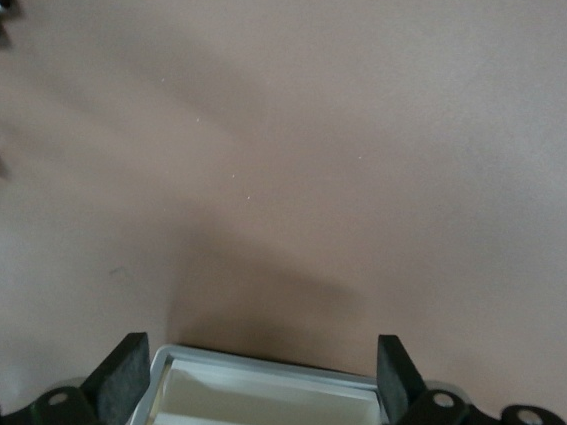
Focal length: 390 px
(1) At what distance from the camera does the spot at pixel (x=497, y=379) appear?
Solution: About 47.1cm
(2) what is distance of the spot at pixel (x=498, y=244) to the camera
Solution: About 38.0cm
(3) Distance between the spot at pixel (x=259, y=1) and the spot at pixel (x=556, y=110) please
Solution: About 25.7cm
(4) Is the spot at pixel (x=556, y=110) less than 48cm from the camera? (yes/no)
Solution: Yes
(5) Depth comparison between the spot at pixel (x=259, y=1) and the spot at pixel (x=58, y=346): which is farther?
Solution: The spot at pixel (x=58, y=346)
